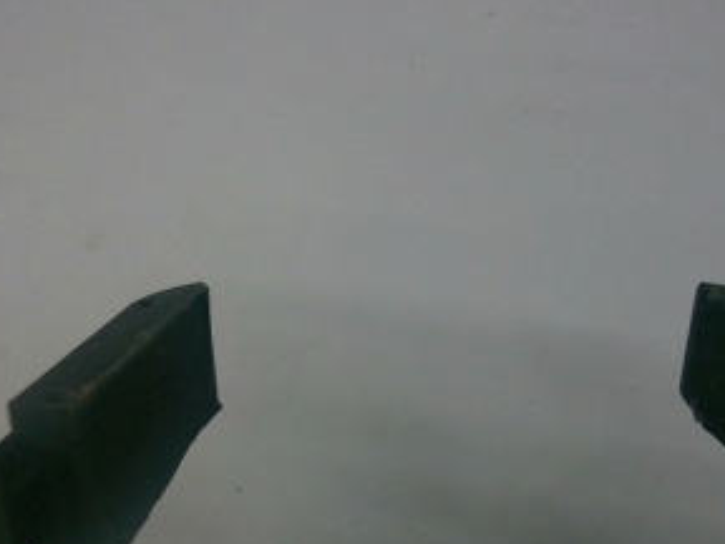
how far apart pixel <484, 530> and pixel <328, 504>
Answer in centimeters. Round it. 4 cm
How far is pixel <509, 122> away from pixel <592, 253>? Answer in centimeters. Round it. 7 cm
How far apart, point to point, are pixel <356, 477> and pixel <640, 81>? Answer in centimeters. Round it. 19 cm
